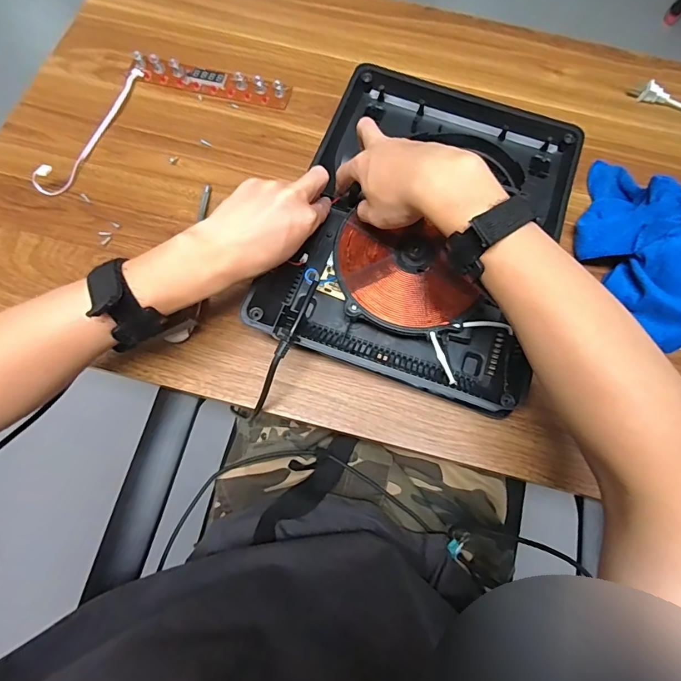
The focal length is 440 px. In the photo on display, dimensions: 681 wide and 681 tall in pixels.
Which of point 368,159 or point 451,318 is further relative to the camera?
point 451,318

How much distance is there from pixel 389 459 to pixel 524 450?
18.3 cm

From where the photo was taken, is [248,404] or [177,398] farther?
[177,398]

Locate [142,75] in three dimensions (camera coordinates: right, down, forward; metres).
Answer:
(-0.250, -0.339, 0.556)

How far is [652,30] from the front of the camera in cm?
164.8

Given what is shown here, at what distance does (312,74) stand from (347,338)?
367 mm

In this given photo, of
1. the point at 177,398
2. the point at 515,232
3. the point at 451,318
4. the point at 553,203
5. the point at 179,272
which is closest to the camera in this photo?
the point at 515,232

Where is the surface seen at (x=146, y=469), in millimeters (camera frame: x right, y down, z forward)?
(-216, 144, 519)

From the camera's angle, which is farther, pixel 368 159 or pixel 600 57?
pixel 600 57

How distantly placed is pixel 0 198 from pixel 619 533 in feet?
2.183

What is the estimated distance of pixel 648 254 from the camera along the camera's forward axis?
41.6cm

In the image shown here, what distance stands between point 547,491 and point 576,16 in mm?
1986

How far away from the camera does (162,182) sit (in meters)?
0.521

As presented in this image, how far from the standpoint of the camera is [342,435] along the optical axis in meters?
0.572

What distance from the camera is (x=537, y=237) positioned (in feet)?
0.910

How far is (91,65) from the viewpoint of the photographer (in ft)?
1.857

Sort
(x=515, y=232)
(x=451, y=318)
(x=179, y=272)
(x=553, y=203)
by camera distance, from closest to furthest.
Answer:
1. (x=515, y=232)
2. (x=179, y=272)
3. (x=451, y=318)
4. (x=553, y=203)

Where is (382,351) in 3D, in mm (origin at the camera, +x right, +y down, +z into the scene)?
(44, 10, 442)

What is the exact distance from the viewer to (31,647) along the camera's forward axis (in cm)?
32.4

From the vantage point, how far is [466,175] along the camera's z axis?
292 millimetres

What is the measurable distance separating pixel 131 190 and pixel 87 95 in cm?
16.0

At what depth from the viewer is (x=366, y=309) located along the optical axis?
0.413m

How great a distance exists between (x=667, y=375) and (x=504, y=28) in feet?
1.952
